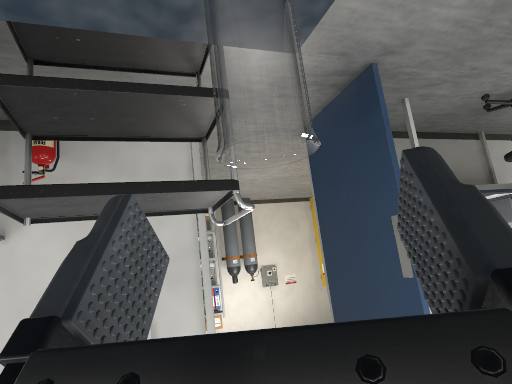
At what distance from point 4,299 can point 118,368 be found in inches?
100.84

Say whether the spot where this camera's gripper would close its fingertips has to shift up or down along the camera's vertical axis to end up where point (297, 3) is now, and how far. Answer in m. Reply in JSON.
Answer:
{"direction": "up", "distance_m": 0.259}

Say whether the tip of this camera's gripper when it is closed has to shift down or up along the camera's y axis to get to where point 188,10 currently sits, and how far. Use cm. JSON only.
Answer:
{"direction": "up", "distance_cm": 24.4}

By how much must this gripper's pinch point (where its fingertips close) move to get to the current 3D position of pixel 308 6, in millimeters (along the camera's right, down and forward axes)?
(66, -259, 334)

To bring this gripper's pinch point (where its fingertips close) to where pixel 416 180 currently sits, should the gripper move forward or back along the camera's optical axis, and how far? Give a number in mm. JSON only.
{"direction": "back", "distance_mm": 30}

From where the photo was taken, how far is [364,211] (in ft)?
7.39

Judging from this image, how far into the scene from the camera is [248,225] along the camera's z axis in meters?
5.74

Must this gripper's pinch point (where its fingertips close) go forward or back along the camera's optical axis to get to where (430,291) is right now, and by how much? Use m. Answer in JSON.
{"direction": "back", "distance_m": 0.027}

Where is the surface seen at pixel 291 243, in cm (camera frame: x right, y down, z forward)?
(64.3, 93.2, 621.5)

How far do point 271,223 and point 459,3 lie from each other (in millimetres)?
4783

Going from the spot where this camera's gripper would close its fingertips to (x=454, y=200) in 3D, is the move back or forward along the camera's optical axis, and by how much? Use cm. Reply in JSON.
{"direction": "back", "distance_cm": 4.2}

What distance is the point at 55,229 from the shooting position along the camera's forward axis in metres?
2.24

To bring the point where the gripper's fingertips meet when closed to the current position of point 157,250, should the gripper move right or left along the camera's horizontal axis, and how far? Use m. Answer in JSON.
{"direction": "left", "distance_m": 0.045}

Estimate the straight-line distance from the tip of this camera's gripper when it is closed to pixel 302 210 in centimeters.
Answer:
638.5

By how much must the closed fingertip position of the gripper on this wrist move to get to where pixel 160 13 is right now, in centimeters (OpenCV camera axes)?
(-12.9, -23.9, 31.5)

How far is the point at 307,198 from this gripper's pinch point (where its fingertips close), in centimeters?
648.1

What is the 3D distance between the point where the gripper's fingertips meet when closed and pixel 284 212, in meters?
6.21

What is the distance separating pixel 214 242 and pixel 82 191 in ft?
15.75

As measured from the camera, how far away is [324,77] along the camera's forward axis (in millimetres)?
2235

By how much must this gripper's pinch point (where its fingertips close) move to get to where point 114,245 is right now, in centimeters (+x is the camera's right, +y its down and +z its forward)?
(-5.0, 1.0, -2.2)
